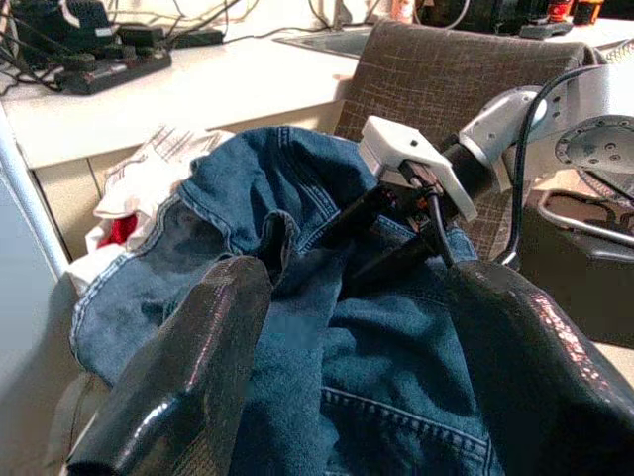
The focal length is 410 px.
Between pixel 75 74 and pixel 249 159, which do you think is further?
pixel 75 74

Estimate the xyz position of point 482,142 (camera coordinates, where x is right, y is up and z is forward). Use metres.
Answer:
(0.112, 0.066, 0.279)

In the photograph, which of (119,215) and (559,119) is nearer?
(559,119)

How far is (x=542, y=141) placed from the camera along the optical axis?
0.268m

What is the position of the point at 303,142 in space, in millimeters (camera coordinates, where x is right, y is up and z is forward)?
(-14, 80, 342)

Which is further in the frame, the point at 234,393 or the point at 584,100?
the point at 584,100

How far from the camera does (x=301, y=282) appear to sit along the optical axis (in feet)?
0.921

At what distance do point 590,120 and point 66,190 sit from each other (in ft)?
1.741

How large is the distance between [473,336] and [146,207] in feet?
1.110

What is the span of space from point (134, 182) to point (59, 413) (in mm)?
222

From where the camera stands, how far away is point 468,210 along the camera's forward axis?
0.936 feet

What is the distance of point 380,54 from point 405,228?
58.0 centimetres

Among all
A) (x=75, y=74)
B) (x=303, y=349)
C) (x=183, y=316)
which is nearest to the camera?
(x=183, y=316)

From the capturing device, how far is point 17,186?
0.853 ft

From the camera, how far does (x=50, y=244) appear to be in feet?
0.960

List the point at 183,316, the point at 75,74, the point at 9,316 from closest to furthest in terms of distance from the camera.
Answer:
1. the point at 183,316
2. the point at 9,316
3. the point at 75,74

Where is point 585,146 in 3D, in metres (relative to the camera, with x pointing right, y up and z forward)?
(0.173, 0.060, 0.262)

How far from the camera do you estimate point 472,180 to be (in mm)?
279

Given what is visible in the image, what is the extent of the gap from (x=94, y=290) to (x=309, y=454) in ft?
0.616

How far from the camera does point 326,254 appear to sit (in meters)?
0.302

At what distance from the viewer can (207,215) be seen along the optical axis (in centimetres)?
30.0

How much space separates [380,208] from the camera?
30.7 centimetres

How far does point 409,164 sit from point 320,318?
108 millimetres
